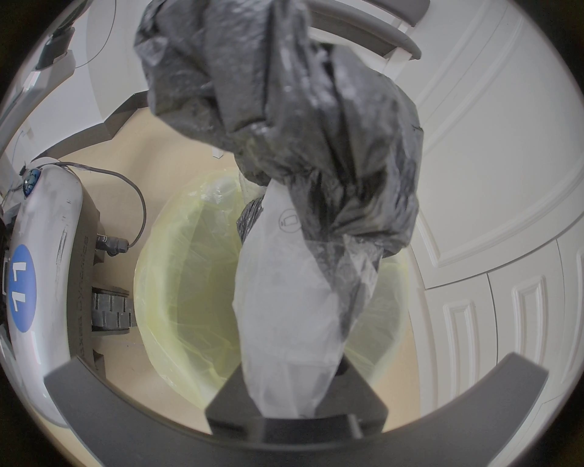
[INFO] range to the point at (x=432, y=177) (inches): 12.3
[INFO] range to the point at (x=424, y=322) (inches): 13.2
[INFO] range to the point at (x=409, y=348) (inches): 13.6
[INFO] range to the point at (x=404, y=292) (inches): 4.8
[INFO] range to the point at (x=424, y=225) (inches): 13.9
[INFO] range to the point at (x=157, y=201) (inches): 13.2
